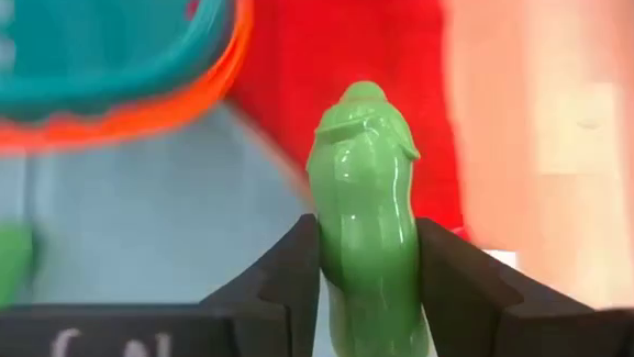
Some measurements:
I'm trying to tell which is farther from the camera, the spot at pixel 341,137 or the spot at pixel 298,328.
the spot at pixel 341,137
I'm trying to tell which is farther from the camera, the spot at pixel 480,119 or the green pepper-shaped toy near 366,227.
the spot at pixel 480,119
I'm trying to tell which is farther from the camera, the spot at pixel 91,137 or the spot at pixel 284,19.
the spot at pixel 284,19
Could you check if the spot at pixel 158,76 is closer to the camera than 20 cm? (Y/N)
Y
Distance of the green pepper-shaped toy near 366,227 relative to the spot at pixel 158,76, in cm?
8.3 cm
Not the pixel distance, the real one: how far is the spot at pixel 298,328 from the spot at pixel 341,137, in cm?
5.1 cm
